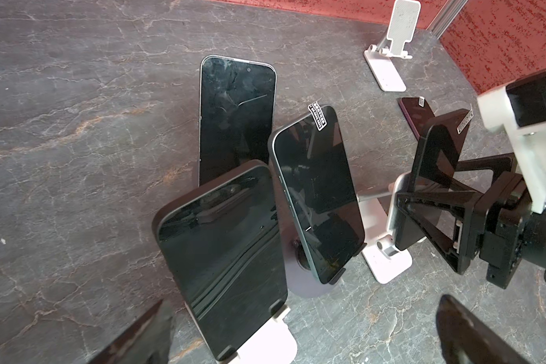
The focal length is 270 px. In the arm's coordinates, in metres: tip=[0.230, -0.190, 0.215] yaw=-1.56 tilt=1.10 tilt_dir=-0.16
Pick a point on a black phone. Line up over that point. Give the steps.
Black phone: pixel (215, 230)
Where the gripper would land: (242, 338)
Error right in the picture ~ -0.035 m
Error up in the picture ~ 0.045 m
Picture right, in the arm's axes = (cos(yaw), sin(yaw)) = (cos(-1.56), sin(-1.56)) = (0.011, -1.000)
Picture up, in the arm's axes = (-sin(yaw), cos(yaw)) = (1.000, 0.011)
Move = error right * picture right + error up * picture up = -0.035 * (0.011, -1.000) + 0.045 * (1.000, 0.011) = (0.045, 0.035) m
Target = tip + move = (0.230, -0.190) + (0.045, 0.035) = (0.275, -0.155) m
Length of the move = sqrt(0.045**2 + 0.035**2) = 0.057 m
Lined up already (within 0.02 m)? 0.057 >= 0.02, so no
